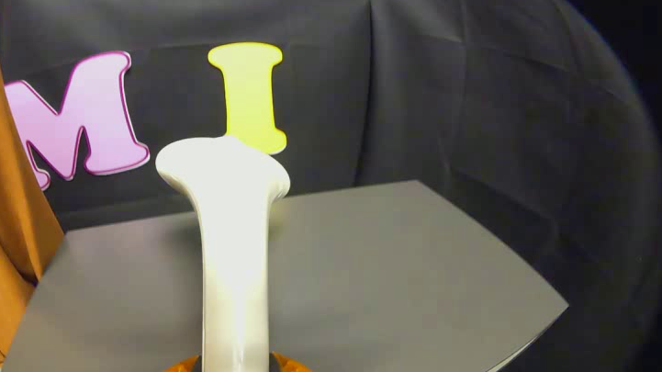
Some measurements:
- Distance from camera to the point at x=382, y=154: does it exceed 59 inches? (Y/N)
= N
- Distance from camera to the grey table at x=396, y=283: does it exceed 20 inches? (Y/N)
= N
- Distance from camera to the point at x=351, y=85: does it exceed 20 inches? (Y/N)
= Y
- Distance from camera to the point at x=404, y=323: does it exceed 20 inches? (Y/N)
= N
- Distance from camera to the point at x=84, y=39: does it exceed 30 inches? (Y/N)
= N
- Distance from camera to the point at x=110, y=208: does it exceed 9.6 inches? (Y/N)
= Y
